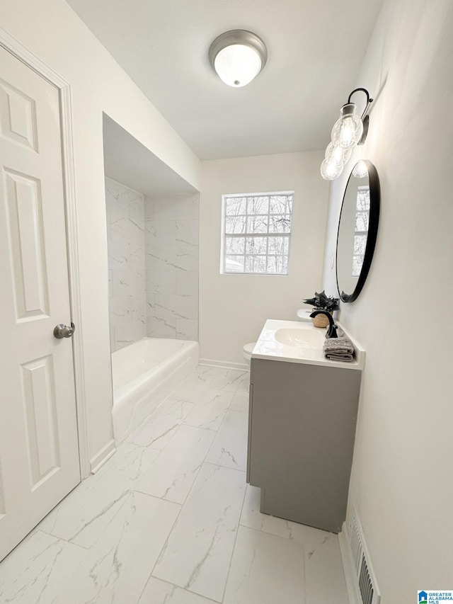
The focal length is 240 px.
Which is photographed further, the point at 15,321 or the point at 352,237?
the point at 352,237

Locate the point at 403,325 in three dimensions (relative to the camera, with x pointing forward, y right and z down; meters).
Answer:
(0.73, 0.55, 0.07)

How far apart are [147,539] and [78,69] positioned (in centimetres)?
240

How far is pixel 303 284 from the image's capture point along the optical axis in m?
2.75

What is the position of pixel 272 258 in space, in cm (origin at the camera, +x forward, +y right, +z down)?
(295, 57, -54)

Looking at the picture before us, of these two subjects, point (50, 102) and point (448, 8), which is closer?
point (448, 8)

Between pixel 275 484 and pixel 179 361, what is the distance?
5.42 ft

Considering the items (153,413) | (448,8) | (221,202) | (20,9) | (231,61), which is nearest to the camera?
(448,8)

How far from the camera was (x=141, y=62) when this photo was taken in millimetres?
1521

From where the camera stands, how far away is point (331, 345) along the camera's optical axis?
120 cm

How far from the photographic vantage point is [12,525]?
3.50 feet

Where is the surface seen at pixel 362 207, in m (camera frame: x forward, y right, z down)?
(1.20, 0.68, -0.48)

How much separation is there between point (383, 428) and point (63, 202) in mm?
1720

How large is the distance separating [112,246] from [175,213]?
34.8 inches

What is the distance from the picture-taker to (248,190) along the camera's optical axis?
278 cm

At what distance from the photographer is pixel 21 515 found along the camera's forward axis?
1.10m

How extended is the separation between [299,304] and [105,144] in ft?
7.83

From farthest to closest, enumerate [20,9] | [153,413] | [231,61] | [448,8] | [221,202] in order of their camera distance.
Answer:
1. [221,202]
2. [153,413]
3. [231,61]
4. [20,9]
5. [448,8]

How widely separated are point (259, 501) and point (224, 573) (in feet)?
1.31

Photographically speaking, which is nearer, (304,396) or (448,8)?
(448,8)

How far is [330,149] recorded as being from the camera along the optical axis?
1411mm

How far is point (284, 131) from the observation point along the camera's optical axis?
2.22 m

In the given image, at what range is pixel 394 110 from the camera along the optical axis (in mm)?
912
